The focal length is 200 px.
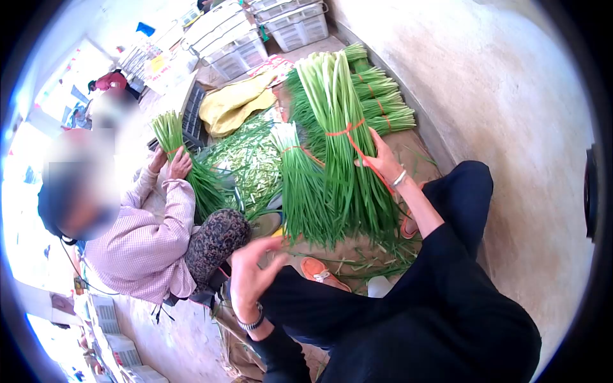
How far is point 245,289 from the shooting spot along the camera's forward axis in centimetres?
27.2

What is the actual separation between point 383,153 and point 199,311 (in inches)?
47.10

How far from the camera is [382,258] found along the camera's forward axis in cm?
70.8

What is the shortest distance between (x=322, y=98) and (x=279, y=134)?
1.942ft

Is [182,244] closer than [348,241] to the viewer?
Yes

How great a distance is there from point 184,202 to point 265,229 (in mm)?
374

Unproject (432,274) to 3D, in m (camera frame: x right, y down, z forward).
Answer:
(0.262, 0.161, 0.300)

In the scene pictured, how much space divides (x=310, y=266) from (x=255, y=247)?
520 mm

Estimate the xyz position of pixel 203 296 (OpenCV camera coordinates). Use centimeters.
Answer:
(-42.5, 44.6, 68.7)

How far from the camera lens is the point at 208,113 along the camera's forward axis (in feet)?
3.358

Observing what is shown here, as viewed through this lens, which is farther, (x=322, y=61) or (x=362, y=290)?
(x=362, y=290)

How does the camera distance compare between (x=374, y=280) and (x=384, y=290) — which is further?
(x=374, y=280)

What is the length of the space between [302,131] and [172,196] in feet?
2.204

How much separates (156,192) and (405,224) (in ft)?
3.441

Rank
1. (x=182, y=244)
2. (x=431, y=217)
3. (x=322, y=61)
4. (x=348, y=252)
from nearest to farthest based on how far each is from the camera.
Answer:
(x=322, y=61), (x=431, y=217), (x=182, y=244), (x=348, y=252)

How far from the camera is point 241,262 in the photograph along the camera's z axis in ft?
0.946

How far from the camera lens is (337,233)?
781mm

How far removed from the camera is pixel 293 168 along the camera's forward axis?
84.8cm

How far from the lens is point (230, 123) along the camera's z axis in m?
1.068

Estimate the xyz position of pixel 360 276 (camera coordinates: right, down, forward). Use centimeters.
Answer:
(23.9, 33.4, 71.3)

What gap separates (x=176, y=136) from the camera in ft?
1.862

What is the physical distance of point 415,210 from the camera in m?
0.357

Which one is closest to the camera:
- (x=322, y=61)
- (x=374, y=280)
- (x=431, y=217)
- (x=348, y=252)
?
(x=322, y=61)
